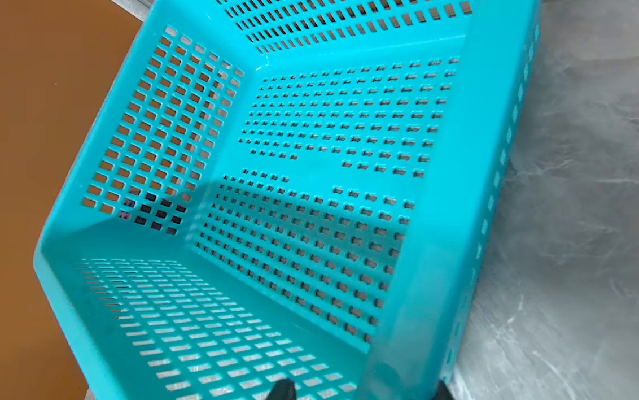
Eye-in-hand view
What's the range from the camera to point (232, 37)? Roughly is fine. 367 millimeters.
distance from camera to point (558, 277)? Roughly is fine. 154 millimeters.
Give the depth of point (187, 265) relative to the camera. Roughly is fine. 310 millimeters.
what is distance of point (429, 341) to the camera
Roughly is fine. 82 millimeters.
